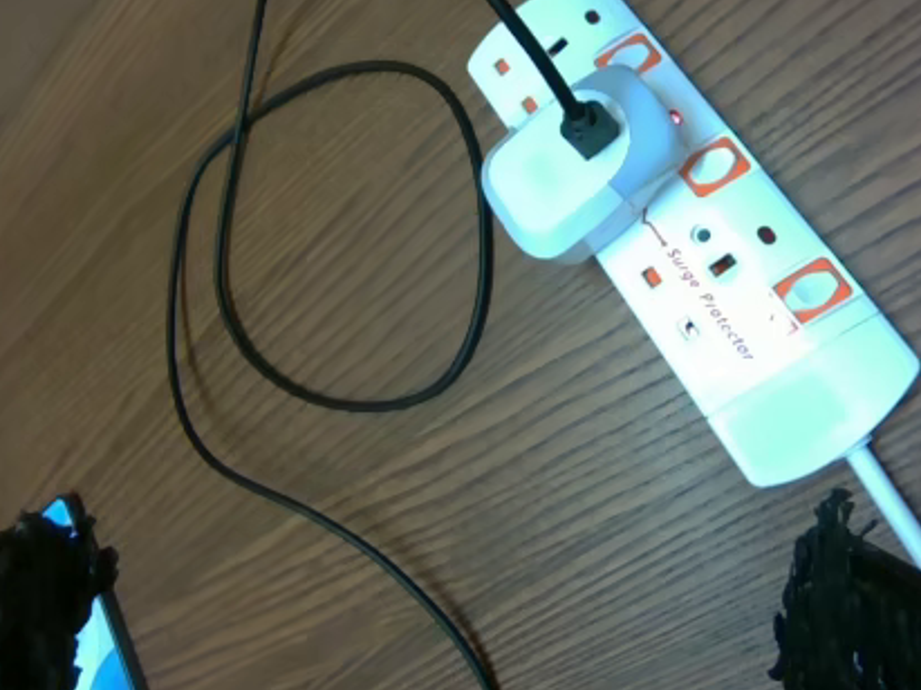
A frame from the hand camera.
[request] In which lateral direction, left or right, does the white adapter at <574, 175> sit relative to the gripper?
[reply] right
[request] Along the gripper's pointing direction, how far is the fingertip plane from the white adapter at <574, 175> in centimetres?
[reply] approx. 16.8 cm
